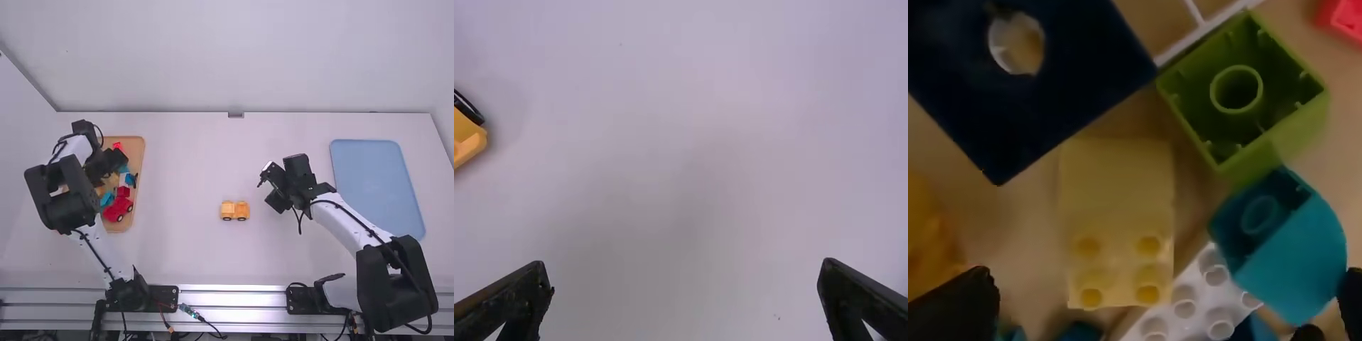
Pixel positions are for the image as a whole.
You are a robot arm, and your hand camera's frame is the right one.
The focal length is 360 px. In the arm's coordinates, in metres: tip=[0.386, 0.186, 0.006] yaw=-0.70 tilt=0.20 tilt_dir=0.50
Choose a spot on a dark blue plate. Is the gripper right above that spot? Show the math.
Dark blue plate: pixel (1048, 129)
Going straight down, the gripper lands at: (1163, 271)
Error right in the picture ≈ -0.020 m
Error up in the picture ≈ 0.049 m
Picture right, in the arm's axes = (cos(yaw), sin(yaw)) = (cos(-0.70), sin(-0.70)) = (0.765, -0.644)
Picture up, in the arm's axes = (-sin(yaw), cos(yaw)) = (0.644, 0.765)
Move = error right × picture right + error up × picture up = -0.020 × (0.765, -0.644) + 0.049 × (0.644, 0.765) = (0.016, 0.050) m
Target = tip + move = (0.386, 0.186) + (0.016, 0.050) = (0.402, 0.236) m
Distance to move = √(0.016² + 0.050²) = 0.052 m
Lined up (within 0.02 m)? 0.052 ≥ 0.02, so no
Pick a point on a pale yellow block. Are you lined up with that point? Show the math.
Pale yellow block: pixel (1117, 221)
Going straight down, the gripper lands at: (1163, 271)
Error right in the picture ≈ -0.013 m
Error up in the picture ≈ 0.017 m
Picture right, in the arm's axes = (cos(yaw), sin(yaw)) = (cos(-0.70), sin(-0.70)) = (0.765, -0.644)
Picture up, in the arm's axes = (-sin(yaw), cos(yaw)) = (0.644, 0.765)
Move = error right × picture right + error up × picture up = -0.013 × (0.765, -0.644) + 0.017 × (0.644, 0.765) = (0.001, 0.021) m
Target = tip + move = (0.386, 0.186) + (0.001, 0.021) = (0.387, 0.207) m
Distance to move = √(0.001² + 0.021²) = 0.021 m
Lined up (within 0.02 m)? 0.021 ≥ 0.02, so no
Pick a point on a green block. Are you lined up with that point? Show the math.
Green block: pixel (1243, 92)
Going straight down, the gripper lands at: (1163, 271)
Error right in the picture ≈ 0.022 m
Error up in the picture ≈ 0.050 m
Picture right, in the arm's axes = (cos(yaw), sin(yaw)) = (cos(-0.70), sin(-0.70)) = (0.765, -0.644)
Picture up, in the arm's axes = (-sin(yaw), cos(yaw)) = (0.644, 0.765)
Move = error right × picture right + error up × picture up = 0.022 × (0.765, -0.644) + 0.050 × (0.644, 0.765) = (0.049, 0.024) m
Target = tip + move = (0.386, 0.186) + (0.049, 0.024) = (0.435, 0.210) m
Distance to move = √(0.049² + 0.024²) = 0.055 m
Lined up (within 0.02 m)? 0.055 ≥ 0.02, so no
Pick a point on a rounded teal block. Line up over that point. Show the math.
Rounded teal block: pixel (1288, 251)
Going straight down, the gripper lands at: (1163, 271)
Error right in the picture ≈ 0.033 m
Error up in the picture ≈ 0.009 m
Picture right, in the arm's axes = (cos(yaw), sin(yaw)) = (cos(-0.70), sin(-0.70)) = (0.765, -0.644)
Picture up, in the arm's axes = (-sin(yaw), cos(yaw)) = (0.644, 0.765)
Move = error right × picture right + error up × picture up = 0.033 × (0.765, -0.644) + 0.009 × (0.644, 0.765) = (0.031, -0.014) m
Target = tip + move = (0.386, 0.186) + (0.031, -0.014) = (0.417, 0.172) m
Distance to move = √(0.031² + (-0.014)²) = 0.034 m
Lined up before the move (within 0.02 m)? 0.034 ≥ 0.02, so no
